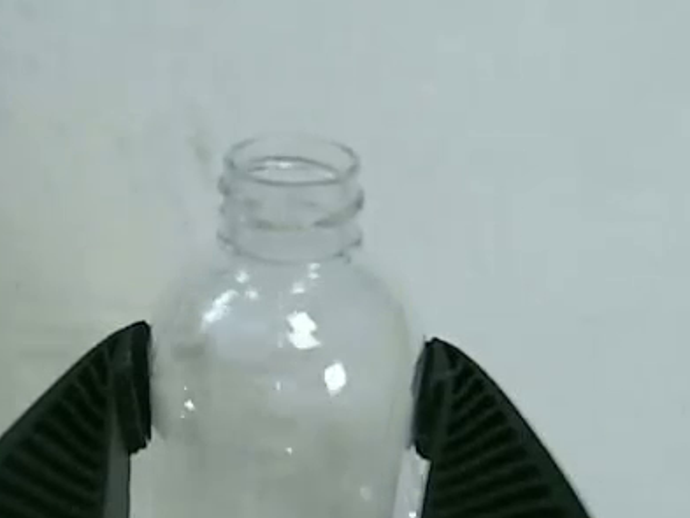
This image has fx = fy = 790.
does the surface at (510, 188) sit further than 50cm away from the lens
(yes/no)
No.
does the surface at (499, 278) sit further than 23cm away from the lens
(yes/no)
Yes.
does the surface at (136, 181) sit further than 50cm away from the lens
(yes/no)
No.
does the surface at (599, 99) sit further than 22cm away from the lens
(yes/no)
Yes.
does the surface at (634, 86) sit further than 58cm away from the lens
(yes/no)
No.
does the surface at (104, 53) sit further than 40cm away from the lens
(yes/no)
No.
